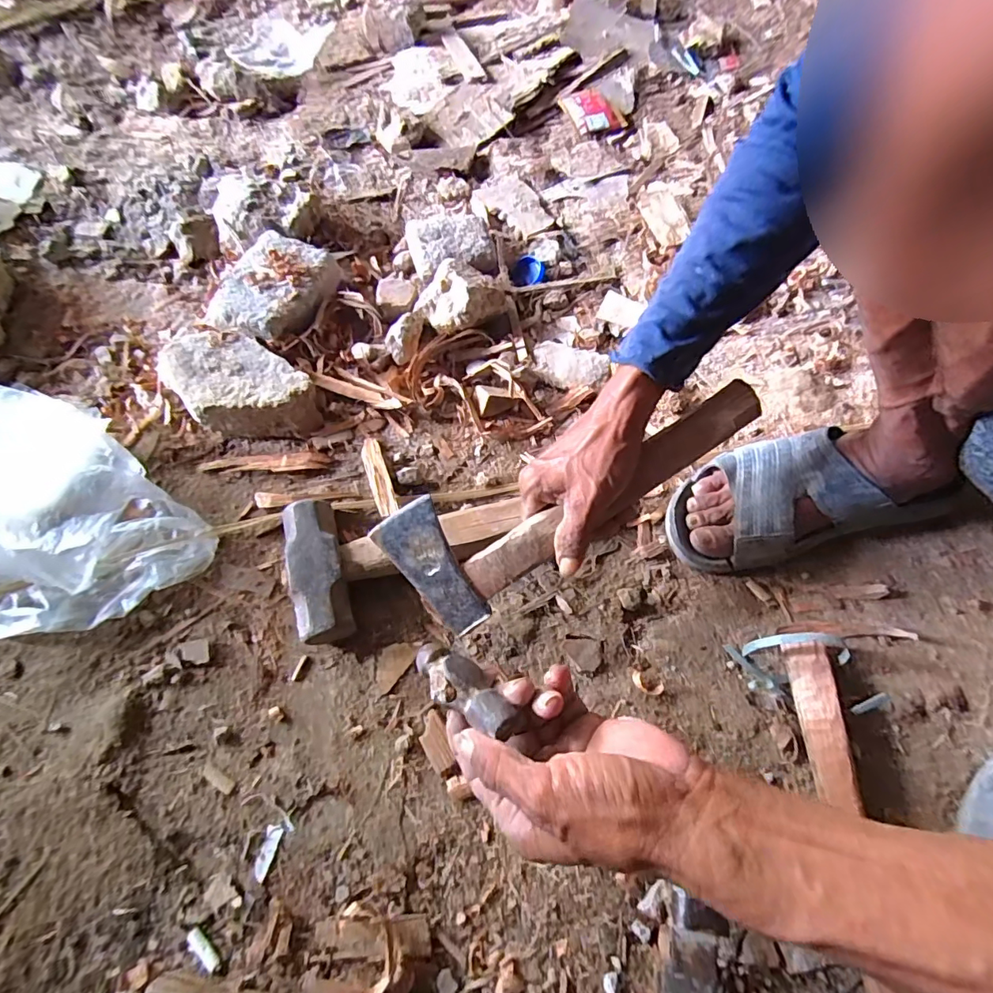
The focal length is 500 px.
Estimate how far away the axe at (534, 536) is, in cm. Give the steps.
Opposite edges: (434, 617), (748, 383)
True span ≈ 29.5 cm
Span in the image = √((748 - 434)² + (617 - 383)²) = 392 px
Distance = focal length · true span / span in the image = 500 · 29.5 / 392 = 37.6 cm
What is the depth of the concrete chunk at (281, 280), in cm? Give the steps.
Opposite edges: (302, 242), (250, 336)
True span ≈ 12.5 cm
Span in the image = √((302 - 250)² + (336 - 242)²) = 107 px
Distance = focal length · true span / span in the image = 500 · 12.5 / 107 = 58.4 cm
